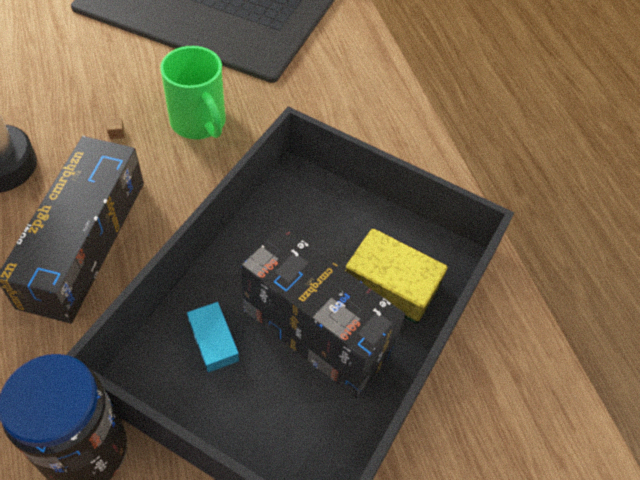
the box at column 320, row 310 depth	66.3 cm
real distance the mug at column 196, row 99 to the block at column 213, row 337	30.6 cm
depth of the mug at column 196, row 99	85.2 cm
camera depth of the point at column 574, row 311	181.3 cm
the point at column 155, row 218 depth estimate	83.4 cm
